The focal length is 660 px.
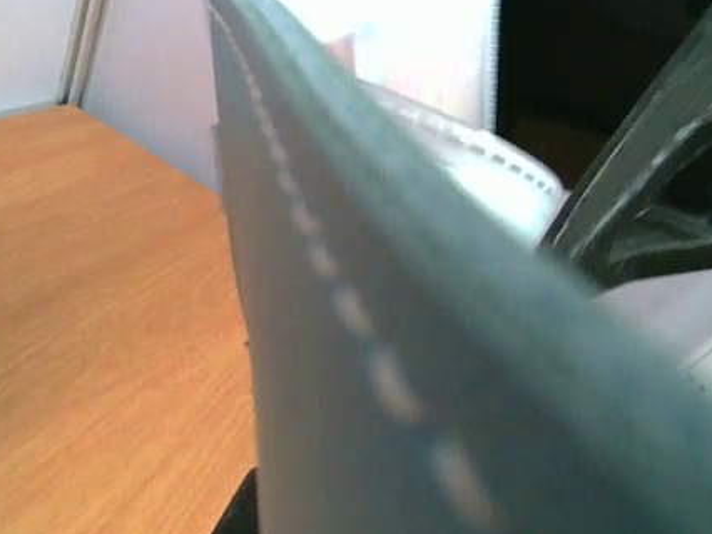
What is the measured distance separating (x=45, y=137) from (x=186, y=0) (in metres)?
0.245

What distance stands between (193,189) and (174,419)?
15.31 inches

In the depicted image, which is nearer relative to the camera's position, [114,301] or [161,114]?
[114,301]

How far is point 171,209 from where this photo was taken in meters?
0.771

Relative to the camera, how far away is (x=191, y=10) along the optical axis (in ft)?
2.641

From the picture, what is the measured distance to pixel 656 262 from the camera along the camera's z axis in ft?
0.456

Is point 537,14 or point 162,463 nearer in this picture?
point 537,14

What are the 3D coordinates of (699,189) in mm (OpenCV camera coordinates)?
(75, -17, 150)

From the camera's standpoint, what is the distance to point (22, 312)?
0.537 meters

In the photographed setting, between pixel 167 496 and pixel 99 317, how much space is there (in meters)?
0.191

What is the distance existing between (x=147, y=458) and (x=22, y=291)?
202 mm

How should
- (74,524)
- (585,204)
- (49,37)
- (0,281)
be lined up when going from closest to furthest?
1. (585,204)
2. (74,524)
3. (0,281)
4. (49,37)

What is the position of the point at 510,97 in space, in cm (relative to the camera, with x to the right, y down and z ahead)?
(4.3, -4.8, 19.0)

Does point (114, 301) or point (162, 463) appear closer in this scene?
point (162, 463)

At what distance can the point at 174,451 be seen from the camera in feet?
1.617

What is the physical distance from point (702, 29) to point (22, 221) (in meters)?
0.646

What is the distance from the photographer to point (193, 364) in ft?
1.895

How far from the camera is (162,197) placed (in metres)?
0.782

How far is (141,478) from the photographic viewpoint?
46.1 centimetres

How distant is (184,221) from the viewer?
763 mm

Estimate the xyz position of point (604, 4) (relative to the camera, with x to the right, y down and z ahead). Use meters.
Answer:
(0.059, -0.063, 0.161)

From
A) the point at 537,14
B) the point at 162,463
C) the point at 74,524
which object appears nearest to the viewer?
the point at 537,14

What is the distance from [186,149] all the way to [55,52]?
21.7 centimetres
